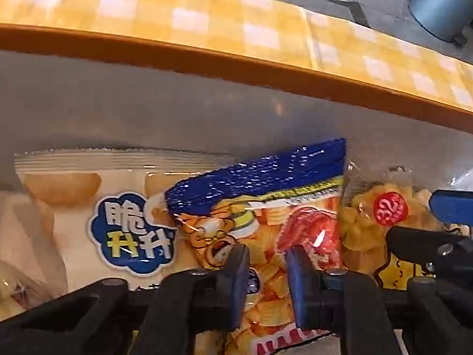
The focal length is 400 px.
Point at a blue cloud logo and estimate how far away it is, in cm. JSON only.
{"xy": [116, 226], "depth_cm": 15.4}
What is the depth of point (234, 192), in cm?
17.4
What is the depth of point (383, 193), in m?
0.20
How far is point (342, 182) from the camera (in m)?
0.18
